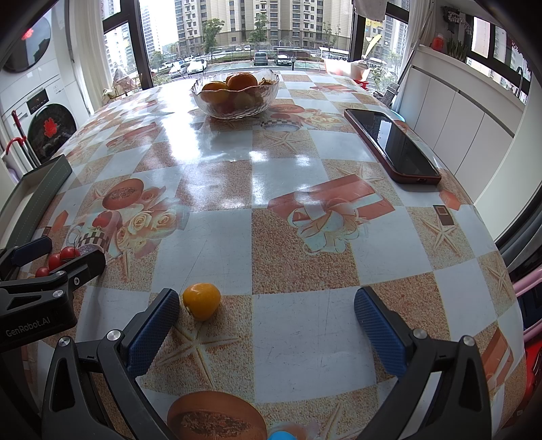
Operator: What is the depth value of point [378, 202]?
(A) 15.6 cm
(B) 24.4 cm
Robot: (A) 15.6 cm
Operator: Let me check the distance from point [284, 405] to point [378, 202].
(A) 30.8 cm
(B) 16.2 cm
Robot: (B) 16.2 cm
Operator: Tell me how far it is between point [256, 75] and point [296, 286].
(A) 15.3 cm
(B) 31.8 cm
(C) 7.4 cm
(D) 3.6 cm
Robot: (B) 31.8 cm
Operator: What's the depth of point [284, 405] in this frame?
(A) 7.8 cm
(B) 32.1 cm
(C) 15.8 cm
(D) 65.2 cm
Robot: (A) 7.8 cm
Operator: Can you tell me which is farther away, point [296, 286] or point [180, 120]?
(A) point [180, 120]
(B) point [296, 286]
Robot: (A) point [180, 120]
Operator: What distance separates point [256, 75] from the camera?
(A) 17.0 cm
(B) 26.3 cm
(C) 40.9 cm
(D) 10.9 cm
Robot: (B) 26.3 cm
